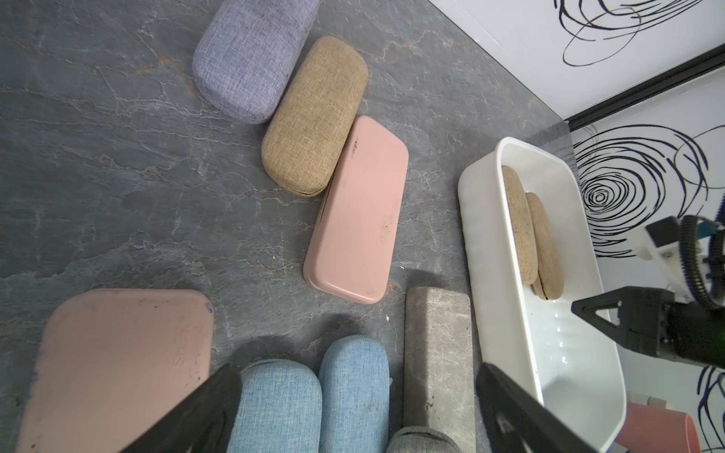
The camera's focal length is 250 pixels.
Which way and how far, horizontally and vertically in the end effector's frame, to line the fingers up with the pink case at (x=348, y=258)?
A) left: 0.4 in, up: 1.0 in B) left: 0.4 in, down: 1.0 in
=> B
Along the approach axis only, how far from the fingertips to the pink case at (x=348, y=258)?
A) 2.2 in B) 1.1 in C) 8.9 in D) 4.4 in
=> D
